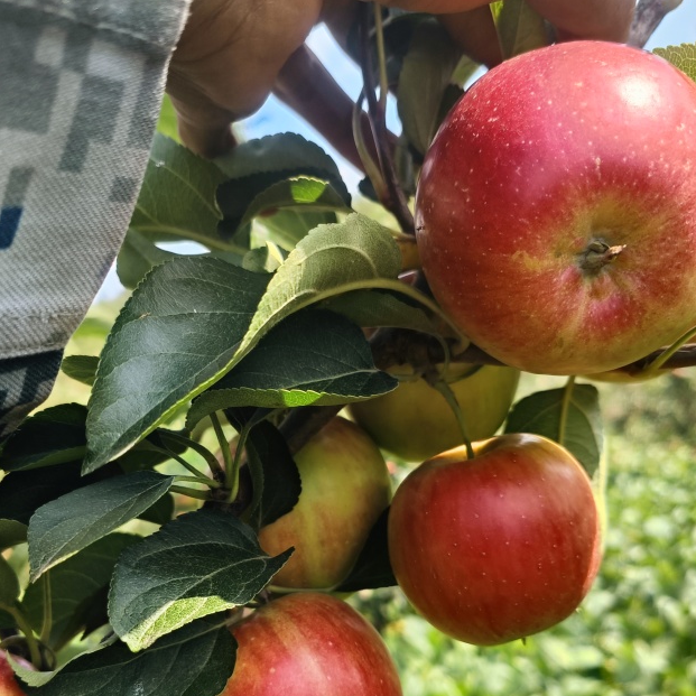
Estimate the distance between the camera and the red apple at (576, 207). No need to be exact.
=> 11 inches
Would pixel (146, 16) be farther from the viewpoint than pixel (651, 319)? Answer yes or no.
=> no
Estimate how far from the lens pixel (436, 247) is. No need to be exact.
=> 12 inches
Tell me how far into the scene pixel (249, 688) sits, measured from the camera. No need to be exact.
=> 13 inches
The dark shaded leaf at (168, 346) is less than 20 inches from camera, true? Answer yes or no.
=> yes
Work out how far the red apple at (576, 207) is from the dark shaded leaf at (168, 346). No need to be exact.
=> 4 inches
